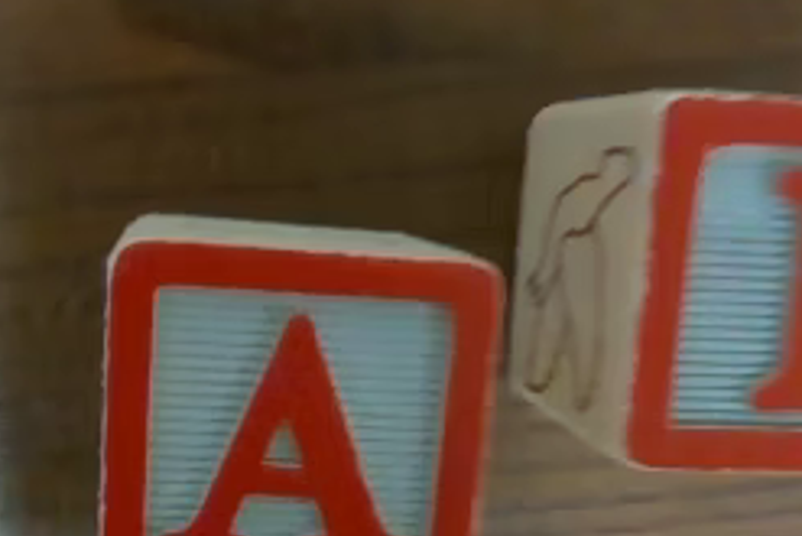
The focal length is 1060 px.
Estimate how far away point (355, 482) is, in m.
0.08
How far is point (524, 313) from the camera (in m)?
0.11
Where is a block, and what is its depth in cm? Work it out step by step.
Location: (297, 336)
Edge pixels: (106, 414), (486, 429)
Span in pixels = sqrt((486 - 106)^2 + (429 - 414)^2) = 380 px
Actual span ≈ 3.0 cm
Distance = focal length * actual span / span in pixels = 1060 * 3.0 / 380 = 8.4 cm
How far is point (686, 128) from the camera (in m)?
0.08
